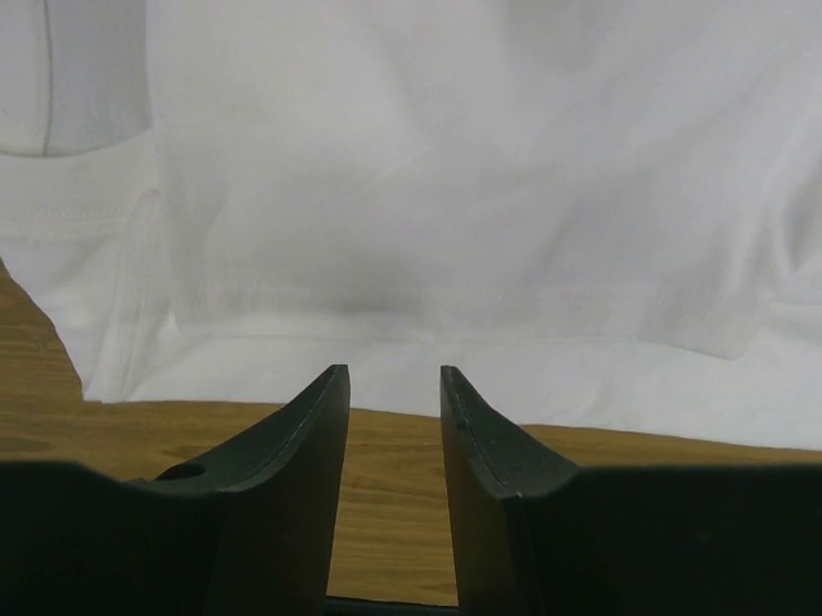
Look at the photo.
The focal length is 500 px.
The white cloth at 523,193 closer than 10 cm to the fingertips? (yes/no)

yes

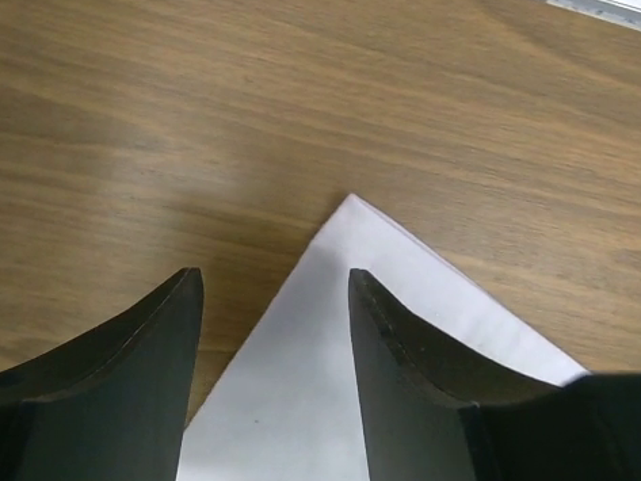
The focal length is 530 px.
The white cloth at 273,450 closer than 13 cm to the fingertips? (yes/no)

yes

